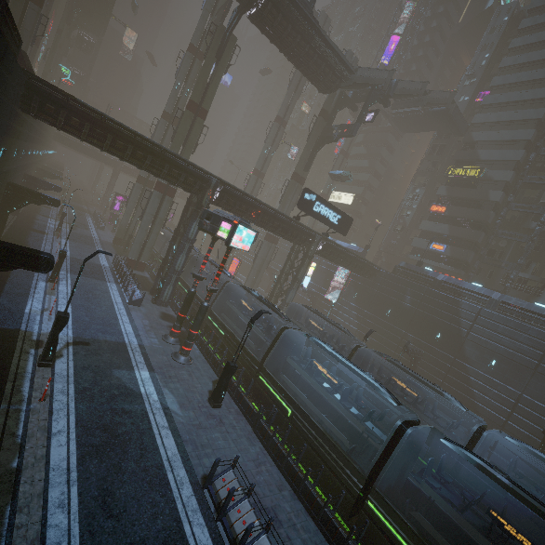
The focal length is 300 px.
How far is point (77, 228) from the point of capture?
4125 cm

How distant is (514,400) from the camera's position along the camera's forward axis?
27359 millimetres

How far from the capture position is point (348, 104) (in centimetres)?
4102

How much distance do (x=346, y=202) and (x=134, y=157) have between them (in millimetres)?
50995

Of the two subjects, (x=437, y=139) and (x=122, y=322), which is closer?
(x=122, y=322)

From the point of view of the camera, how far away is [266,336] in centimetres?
2046

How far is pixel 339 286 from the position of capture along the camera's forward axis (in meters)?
45.8

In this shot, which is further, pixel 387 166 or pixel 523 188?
pixel 387 166

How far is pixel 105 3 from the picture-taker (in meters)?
58.2

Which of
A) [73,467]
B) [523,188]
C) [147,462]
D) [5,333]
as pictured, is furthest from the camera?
[523,188]

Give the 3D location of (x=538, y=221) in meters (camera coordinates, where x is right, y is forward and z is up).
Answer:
(33.93, 38.23, 6.46)

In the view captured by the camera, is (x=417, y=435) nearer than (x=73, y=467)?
No

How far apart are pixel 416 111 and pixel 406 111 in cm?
164

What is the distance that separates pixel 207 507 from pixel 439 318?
105 feet

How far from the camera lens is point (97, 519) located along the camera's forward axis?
8.21 m

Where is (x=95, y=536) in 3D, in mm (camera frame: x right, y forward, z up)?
(-4714, 7812, -7018)

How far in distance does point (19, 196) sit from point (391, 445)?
1223 inches

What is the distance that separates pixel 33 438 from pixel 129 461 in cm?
315

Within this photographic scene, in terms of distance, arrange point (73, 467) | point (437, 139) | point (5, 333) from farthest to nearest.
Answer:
point (437, 139), point (5, 333), point (73, 467)

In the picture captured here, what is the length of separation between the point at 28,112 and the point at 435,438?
30787 millimetres

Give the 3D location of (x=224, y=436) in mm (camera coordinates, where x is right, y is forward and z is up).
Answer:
(-2217, 13661, -7599)

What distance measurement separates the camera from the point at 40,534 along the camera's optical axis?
7342mm

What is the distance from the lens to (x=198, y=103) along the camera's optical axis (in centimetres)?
3160
